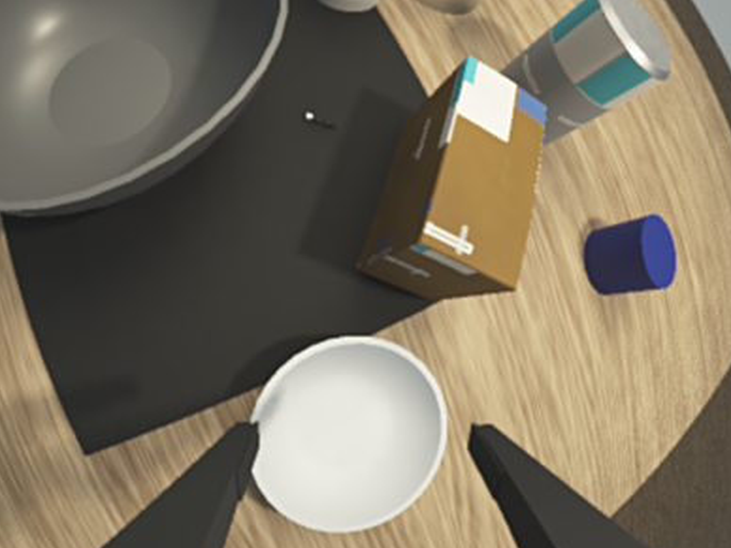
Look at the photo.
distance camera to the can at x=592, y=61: 18.6 cm
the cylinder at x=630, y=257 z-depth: 24.4 cm
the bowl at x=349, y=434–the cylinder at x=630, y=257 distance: 21.7 cm
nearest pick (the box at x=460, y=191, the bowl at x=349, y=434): the box
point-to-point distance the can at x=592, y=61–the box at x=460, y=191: 12.7 cm
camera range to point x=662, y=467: 137.7 cm
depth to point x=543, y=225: 27.6 cm
